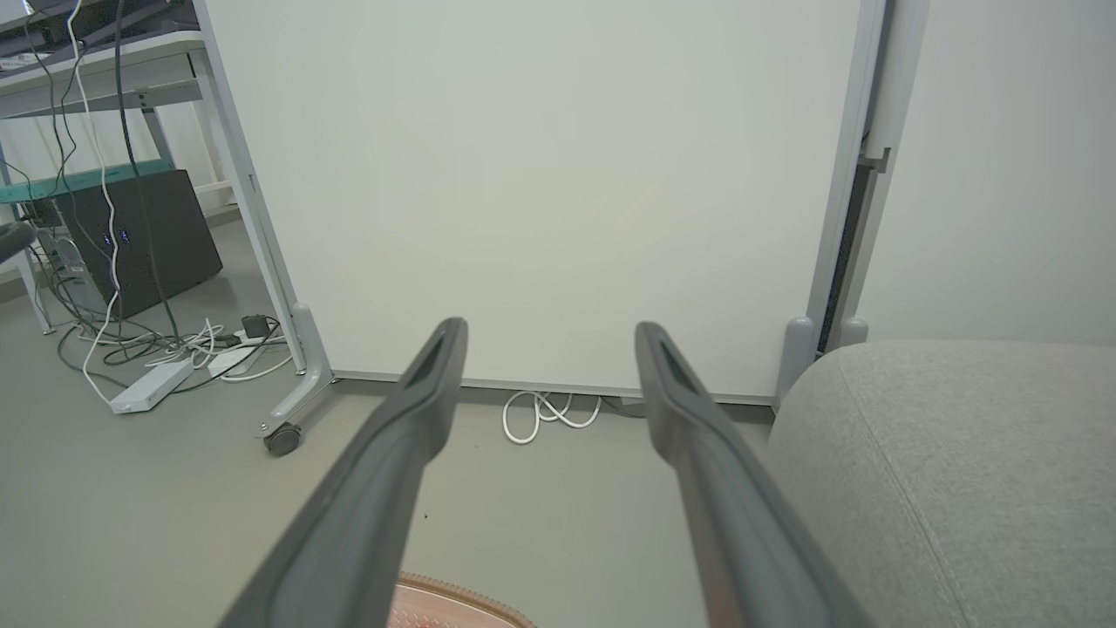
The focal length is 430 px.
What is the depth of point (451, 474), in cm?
76.7
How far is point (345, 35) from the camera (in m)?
0.64
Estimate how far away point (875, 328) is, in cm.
68.0
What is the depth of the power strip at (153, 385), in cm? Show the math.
Physical size ~ 21.2 cm
Opposite edges: (119, 413), (190, 358)
Apparent size = sqrt((190 - 119)**2 + (413 - 358)**2) = 90 px
Distance = focal length * physical size / apparent size = 430 * 21.2 / 90 = 101.3 cm
